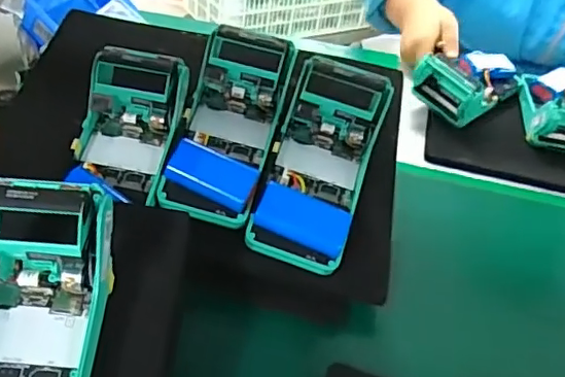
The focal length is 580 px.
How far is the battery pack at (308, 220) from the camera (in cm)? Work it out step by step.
Opposite edges: (260, 200), (346, 238)
Physical size ≈ 7.0 cm
Apparent size = sqrt((346 - 260)^2 + (238 - 200)^2) = 94 px
Depth = focal length * physical size / apparent size = 580 * 7.0 / 94 = 43.2 cm
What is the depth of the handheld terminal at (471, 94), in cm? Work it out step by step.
Opposite edges: (412, 87), (518, 87)
Physical size ≈ 12.7 cm
Apparent size = 518 - 412 = 106 px
Depth = focal length * physical size / apparent size = 580 * 12.7 / 106 = 69.5 cm
